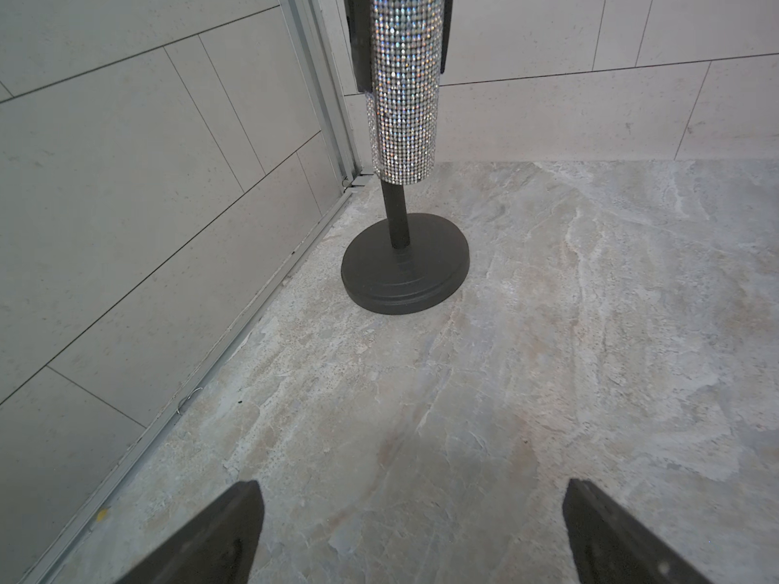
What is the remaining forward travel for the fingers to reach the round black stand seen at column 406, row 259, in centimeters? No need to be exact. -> about 19 cm
